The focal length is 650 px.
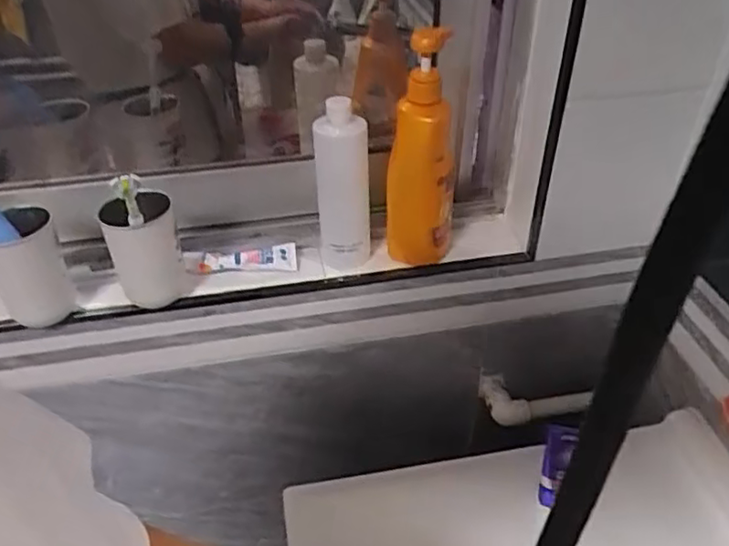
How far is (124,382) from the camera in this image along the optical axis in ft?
2.664

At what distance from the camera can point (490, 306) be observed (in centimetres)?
88.7

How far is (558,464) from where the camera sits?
2.216 feet

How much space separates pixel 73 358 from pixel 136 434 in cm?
16.1

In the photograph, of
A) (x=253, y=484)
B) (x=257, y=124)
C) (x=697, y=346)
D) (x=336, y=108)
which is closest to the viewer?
(x=336, y=108)

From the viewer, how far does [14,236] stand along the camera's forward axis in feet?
2.200

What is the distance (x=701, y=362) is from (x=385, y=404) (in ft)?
1.394

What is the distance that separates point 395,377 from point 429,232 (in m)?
0.237

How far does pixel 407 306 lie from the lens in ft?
2.774

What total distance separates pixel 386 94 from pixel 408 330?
1.130 feet

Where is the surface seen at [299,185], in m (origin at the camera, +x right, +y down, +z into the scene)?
(-0.088, -0.117, 0.868)

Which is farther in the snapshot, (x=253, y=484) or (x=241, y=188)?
(x=253, y=484)

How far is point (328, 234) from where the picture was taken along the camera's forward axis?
0.862 m

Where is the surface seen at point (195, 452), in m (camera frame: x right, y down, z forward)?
(-0.244, 0.260, 0.936)

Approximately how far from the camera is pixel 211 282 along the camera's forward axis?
79.0 centimetres

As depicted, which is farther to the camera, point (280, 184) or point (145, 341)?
point (280, 184)

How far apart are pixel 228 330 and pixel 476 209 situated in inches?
15.85

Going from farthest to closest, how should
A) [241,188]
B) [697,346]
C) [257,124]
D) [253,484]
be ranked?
[257,124], [253,484], [241,188], [697,346]

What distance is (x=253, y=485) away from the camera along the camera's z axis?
1.011m

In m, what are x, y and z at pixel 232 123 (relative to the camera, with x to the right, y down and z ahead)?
(-0.311, -0.352, 1.521)

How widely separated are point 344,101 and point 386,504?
0.463 meters

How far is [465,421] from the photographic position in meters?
0.995

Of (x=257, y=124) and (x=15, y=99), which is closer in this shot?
(x=15, y=99)
